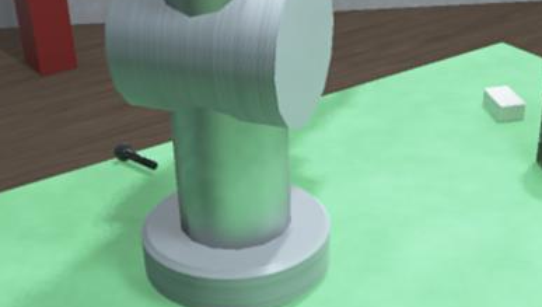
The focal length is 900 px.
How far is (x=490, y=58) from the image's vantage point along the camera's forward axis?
94.9 cm

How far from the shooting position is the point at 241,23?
494mm

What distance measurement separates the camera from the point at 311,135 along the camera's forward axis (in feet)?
2.62

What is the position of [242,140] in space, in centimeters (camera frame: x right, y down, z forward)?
(-1.7, -0.7, 54.2)

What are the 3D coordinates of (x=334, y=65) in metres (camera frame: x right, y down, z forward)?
(0.205, -0.285, 2.916)

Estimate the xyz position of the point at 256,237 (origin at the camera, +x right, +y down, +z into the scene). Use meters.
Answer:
(-0.009, 0.054, 0.575)

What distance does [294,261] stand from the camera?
56.6cm

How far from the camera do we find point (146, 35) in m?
0.52

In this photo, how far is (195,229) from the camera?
58.0 centimetres

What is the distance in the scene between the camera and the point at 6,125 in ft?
8.48

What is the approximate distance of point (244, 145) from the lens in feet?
1.78

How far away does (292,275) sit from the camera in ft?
1.86
